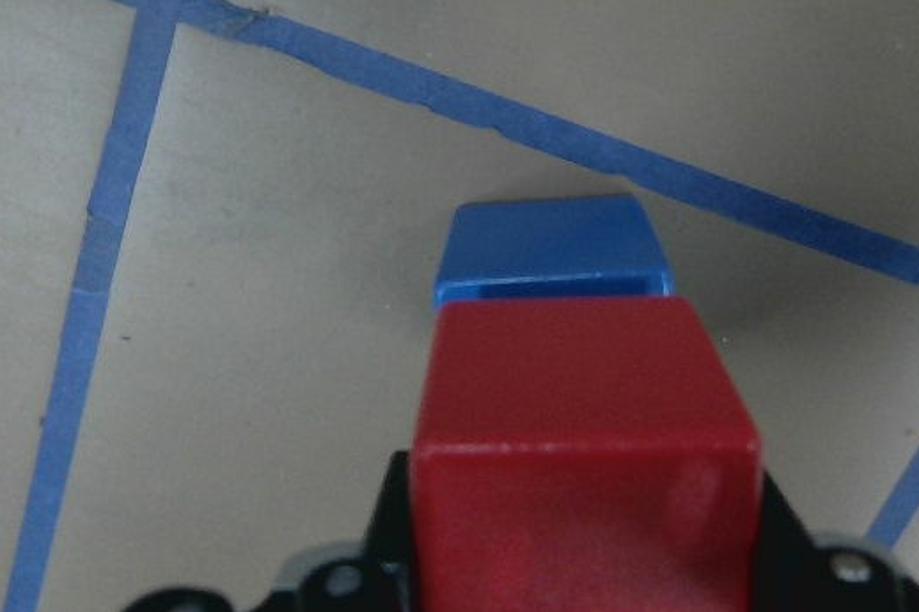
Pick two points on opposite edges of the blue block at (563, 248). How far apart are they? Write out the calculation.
Actual span ≈ 4.8 cm
Endpoints: (443, 254), (658, 244)
Span in pixels = √((658 - 443)² + (254 - 244)²) = 215 px
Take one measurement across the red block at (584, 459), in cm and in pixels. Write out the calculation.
Actual span ≈ 5.0 cm
Endpoints: (412, 459), (758, 459)
Span in pixels = 758 - 412 = 346 px
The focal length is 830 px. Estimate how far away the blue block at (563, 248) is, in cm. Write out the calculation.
Depth = focal length × actual span / span in pixels = 830 × 4.8 / 215 = 18.5 cm
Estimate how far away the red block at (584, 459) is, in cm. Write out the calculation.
Depth = focal length × actual span / span in pixels = 830 × 5.0 / 346 = 12.0 cm
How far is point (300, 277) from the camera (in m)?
0.22
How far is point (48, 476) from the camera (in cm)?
24.2
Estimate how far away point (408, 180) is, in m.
0.21
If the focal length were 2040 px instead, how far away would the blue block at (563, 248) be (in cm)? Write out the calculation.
Depth = focal length × actual span / span in pixels = 2040 × 4.8 / 215 = 45.5 cm
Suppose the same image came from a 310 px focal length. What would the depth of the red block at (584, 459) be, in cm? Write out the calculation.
Depth = focal length × actual span / span in pixels = 310 × 5.0 / 346 = 4.5 cm
